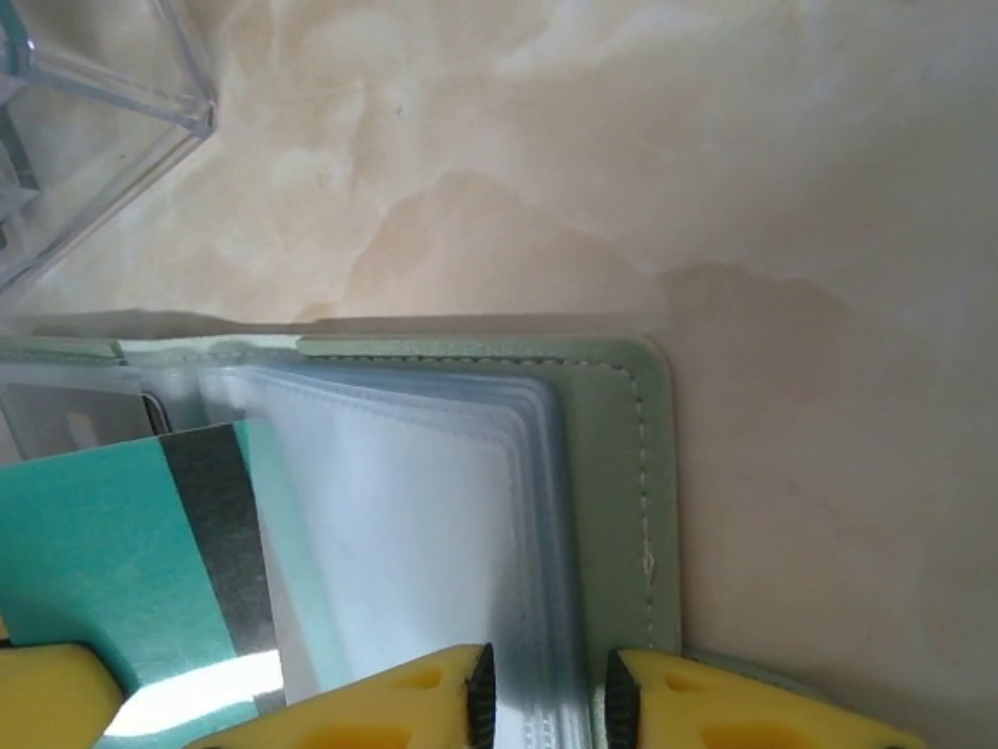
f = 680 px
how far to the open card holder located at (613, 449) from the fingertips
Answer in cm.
3.5 cm
